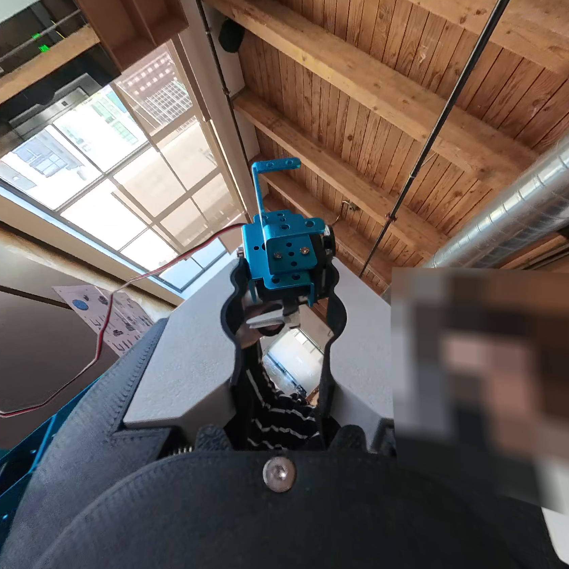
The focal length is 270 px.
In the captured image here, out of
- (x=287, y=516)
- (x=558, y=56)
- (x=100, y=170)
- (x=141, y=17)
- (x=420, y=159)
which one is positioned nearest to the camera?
(x=287, y=516)

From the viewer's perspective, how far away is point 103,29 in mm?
2460

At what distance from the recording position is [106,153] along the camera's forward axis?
11.623ft

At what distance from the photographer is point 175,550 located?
0.042 metres

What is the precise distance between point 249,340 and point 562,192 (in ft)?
5.478

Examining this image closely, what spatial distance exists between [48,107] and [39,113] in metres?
0.091

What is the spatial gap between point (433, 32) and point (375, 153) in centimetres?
117.3

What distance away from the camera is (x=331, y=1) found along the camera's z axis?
84.23 inches

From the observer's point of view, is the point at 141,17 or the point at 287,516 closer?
the point at 287,516

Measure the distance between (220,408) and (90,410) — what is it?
0.099ft

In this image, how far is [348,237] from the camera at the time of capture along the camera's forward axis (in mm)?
4404

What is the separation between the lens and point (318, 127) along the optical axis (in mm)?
3336

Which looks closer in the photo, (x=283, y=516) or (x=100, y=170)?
(x=283, y=516)

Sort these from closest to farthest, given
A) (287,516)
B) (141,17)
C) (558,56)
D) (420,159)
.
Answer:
(287,516) < (558,56) < (420,159) < (141,17)

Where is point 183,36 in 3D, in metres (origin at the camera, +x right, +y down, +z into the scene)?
(-1.076, -2.670, 2.946)

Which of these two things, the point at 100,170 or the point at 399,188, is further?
the point at 100,170

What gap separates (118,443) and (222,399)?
0.023 metres

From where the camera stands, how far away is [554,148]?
122.0cm

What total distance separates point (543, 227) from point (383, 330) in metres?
1.921

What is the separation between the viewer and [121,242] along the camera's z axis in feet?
15.342

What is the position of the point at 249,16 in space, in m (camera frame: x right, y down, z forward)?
(-0.313, -2.443, 2.483)

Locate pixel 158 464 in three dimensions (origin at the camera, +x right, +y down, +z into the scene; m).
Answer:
(-0.024, 0.034, 0.052)

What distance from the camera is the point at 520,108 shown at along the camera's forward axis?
1.692 m
